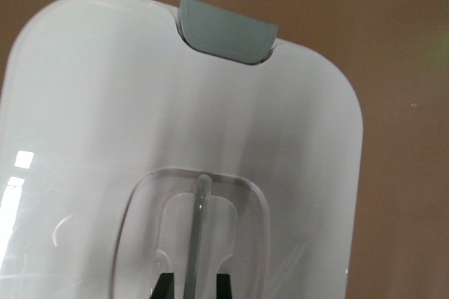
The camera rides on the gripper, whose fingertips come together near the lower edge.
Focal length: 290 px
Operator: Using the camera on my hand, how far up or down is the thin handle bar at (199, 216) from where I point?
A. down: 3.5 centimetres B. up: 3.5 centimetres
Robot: B
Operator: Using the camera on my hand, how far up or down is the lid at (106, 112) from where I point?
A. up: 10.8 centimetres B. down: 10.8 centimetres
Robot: A
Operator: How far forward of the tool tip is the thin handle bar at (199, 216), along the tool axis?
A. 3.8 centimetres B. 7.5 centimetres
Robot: A
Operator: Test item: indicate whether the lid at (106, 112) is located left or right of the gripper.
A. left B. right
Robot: A
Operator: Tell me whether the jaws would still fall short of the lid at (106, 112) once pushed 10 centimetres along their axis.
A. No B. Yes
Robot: A
